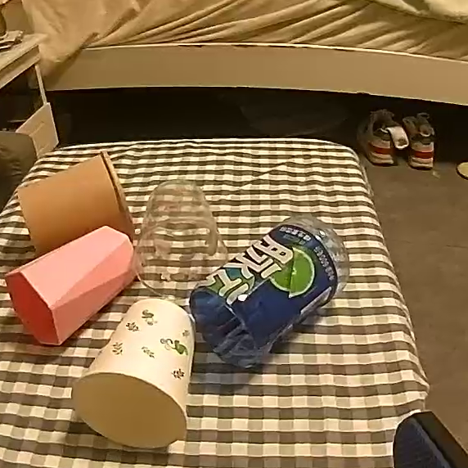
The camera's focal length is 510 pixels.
Judged by distance to the camera, the white printed paper cup at (129, 397) versus the brown paper cup at (74, 201) is closer.
Vertical direction of the brown paper cup at (74, 201) from the white printed paper cup at (129, 397) in the frame: up
